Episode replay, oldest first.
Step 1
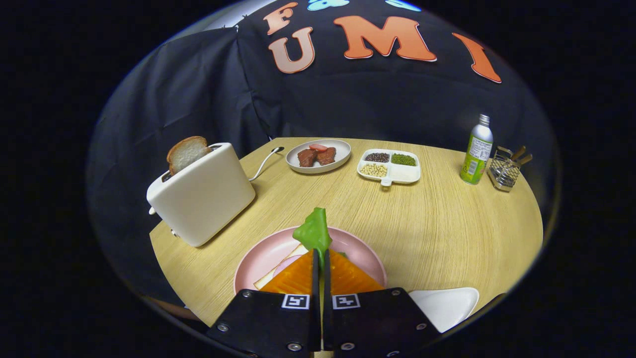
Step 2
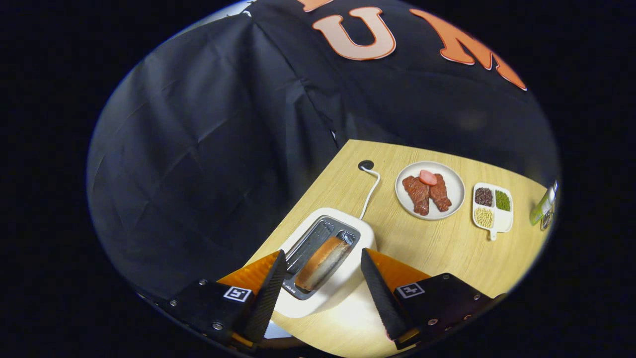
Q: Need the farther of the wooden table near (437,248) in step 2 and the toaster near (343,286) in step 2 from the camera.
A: wooden table
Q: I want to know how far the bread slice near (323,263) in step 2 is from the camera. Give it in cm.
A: 16.6
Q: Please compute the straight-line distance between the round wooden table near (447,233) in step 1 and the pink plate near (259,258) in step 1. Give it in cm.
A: 30.7
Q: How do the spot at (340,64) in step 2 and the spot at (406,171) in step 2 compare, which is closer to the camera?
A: spot at (406,171) in step 2
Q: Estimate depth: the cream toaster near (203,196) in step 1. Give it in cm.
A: 24.4
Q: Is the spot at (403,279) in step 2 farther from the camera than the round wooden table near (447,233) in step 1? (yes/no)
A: No
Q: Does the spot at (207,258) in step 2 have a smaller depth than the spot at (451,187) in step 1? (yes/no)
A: No
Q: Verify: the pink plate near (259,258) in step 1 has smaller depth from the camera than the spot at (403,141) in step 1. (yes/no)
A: Yes
